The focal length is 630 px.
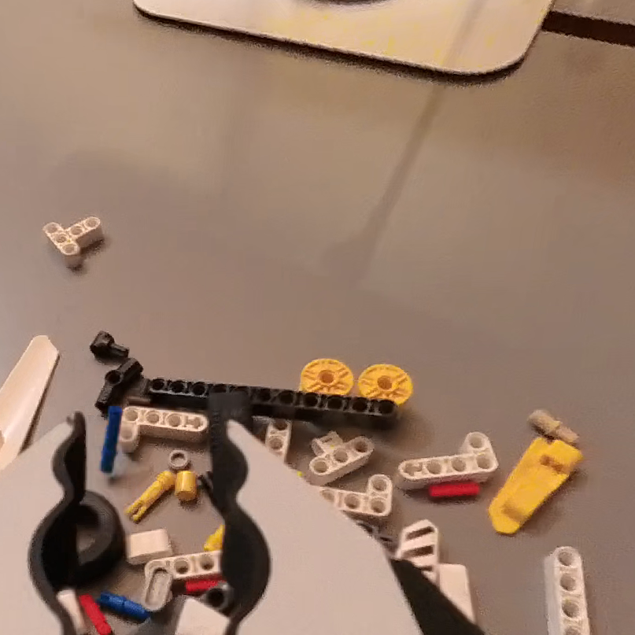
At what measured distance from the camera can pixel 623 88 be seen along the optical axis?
388 millimetres

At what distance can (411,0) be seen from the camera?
432 mm

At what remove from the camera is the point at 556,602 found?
19.3 cm

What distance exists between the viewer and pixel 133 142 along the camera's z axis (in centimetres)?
34.0

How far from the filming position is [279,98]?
1.217 ft

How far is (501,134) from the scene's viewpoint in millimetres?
359

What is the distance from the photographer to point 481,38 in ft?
1.34
